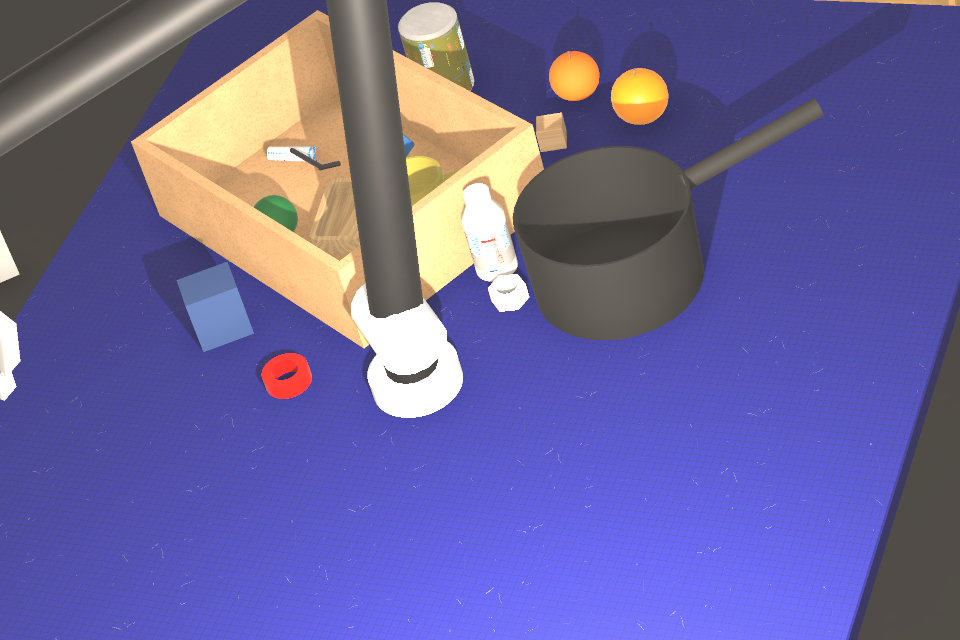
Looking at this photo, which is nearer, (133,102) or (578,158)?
(578,158)

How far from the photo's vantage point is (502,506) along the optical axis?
2.857 meters

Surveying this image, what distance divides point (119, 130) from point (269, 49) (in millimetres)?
1539

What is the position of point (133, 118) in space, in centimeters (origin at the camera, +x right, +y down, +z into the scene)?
(-61.9, -36.0, 484.2)

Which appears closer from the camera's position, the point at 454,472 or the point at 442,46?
the point at 454,472

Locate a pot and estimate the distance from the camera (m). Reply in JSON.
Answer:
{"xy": [621, 223], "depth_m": 3.137}

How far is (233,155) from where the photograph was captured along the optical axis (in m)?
3.361

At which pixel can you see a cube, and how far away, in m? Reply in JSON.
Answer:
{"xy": [551, 132], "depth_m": 3.246}

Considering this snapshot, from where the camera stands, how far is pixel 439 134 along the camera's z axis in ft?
10.796

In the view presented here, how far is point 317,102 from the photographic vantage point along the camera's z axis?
3420mm

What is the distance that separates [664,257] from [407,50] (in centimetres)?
55.0

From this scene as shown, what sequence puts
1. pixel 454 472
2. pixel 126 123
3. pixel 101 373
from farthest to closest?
pixel 126 123 > pixel 101 373 > pixel 454 472

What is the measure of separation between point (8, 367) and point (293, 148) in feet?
2.393

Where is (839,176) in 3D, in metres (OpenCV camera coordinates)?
(0.414, -0.165, 3.122)

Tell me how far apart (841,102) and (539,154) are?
0.373 meters

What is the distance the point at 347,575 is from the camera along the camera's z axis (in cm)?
283.2

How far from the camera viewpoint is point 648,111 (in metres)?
3.229

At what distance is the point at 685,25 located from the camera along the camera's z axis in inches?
133.44

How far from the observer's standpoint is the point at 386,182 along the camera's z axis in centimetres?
279.5
